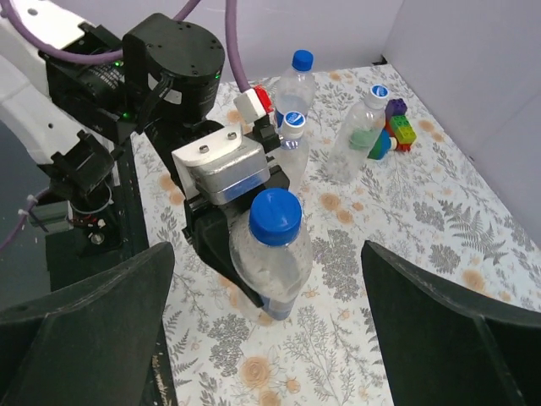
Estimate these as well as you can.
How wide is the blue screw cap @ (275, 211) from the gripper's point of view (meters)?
That'd be about 0.029 meters.
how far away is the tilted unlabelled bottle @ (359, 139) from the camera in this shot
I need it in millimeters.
It's roughly 559 millimeters from the lens.
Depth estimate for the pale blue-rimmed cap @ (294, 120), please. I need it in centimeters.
I'd estimate 43.8 centimeters.
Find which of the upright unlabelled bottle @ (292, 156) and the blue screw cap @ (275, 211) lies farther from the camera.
The upright unlabelled bottle lies farther out.
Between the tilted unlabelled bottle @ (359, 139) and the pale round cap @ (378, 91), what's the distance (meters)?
It's about 0.087 meters.
